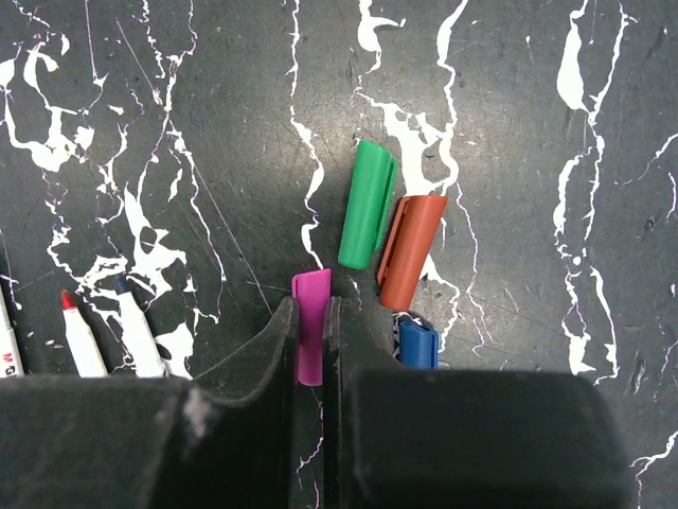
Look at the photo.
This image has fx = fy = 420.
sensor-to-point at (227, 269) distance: 15.3 centimeters.
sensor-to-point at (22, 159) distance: 14.7 centimeters.
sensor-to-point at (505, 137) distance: 14.3 centimeters.
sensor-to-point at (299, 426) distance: 16.3 centimeters.
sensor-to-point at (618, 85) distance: 13.9 centimeters.
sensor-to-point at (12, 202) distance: 15.0 centimeters.
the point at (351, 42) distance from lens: 13.8 centimeters.
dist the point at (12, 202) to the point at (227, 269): 8.2 centimeters.
